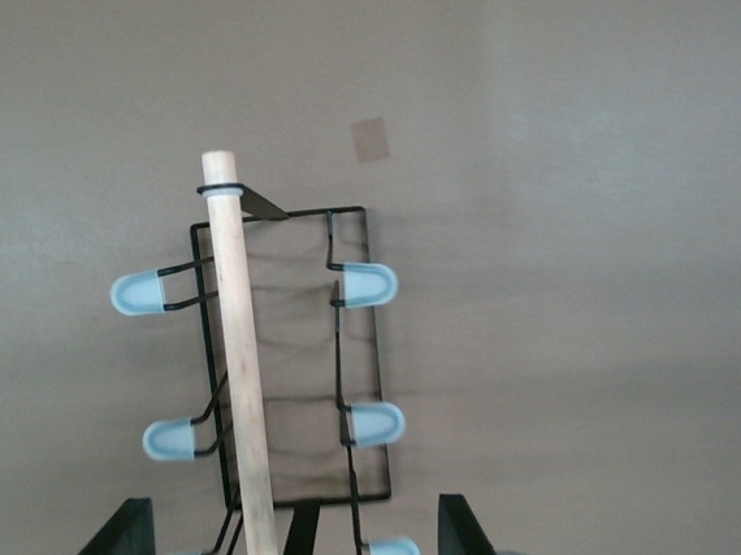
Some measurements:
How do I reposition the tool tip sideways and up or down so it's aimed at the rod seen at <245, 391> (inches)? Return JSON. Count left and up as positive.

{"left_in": 1.0, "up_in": 1.1}

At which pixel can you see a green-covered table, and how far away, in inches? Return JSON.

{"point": null, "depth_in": null}

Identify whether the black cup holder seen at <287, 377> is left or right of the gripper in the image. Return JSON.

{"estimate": "left"}

